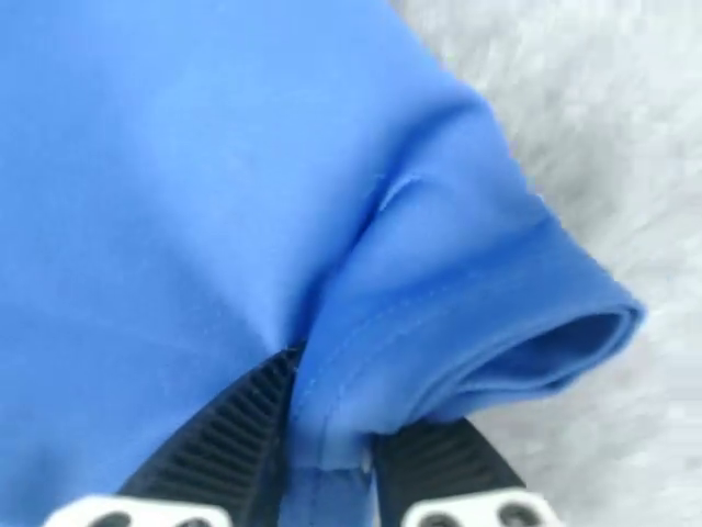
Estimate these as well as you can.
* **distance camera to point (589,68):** 15.4 cm.
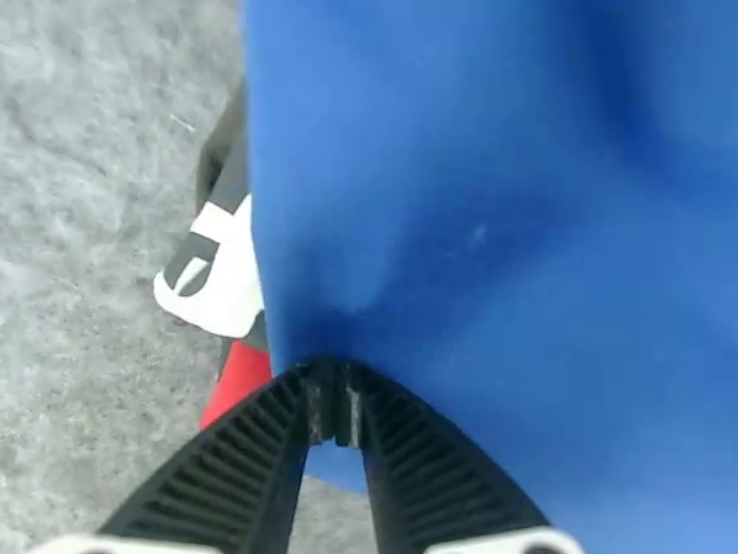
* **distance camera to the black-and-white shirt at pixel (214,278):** 13.5 cm.
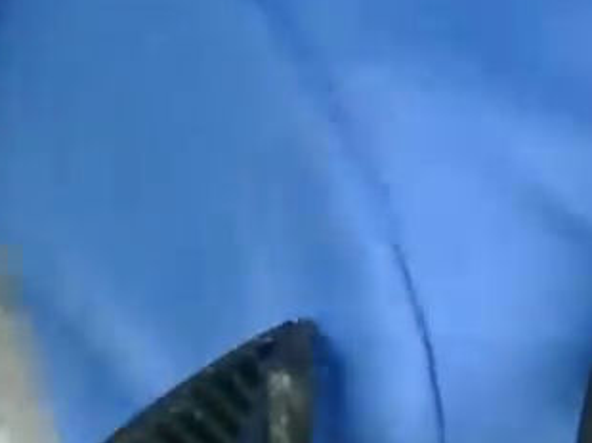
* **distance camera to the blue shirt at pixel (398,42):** 13.6 cm.
